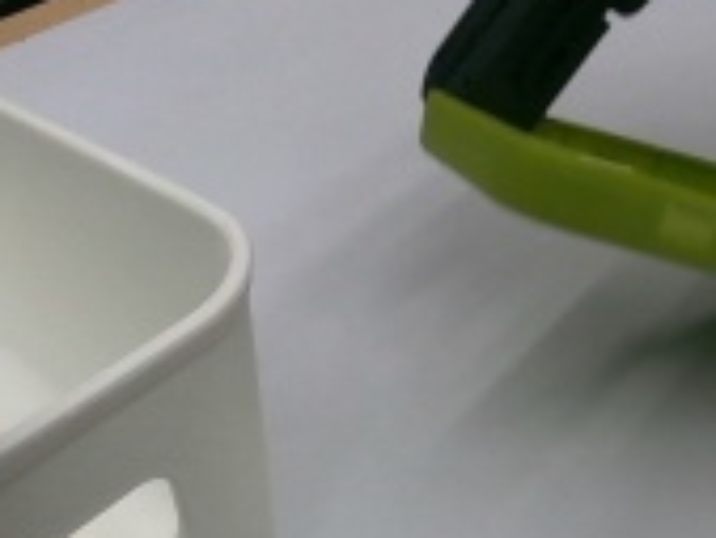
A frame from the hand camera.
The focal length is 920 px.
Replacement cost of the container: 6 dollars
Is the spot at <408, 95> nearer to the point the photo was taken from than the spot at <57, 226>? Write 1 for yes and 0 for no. 0
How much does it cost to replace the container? Replacing the container costs 6 dollars.
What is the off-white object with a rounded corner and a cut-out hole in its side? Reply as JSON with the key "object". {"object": "plastic bin"}
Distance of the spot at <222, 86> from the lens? The distance between the lens and the spot at <222, 86> is 16 inches.
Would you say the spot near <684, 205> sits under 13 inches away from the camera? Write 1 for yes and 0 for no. 1
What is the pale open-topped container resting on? It is resting on a light grey surface.
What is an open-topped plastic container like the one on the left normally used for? Storing and carrying things
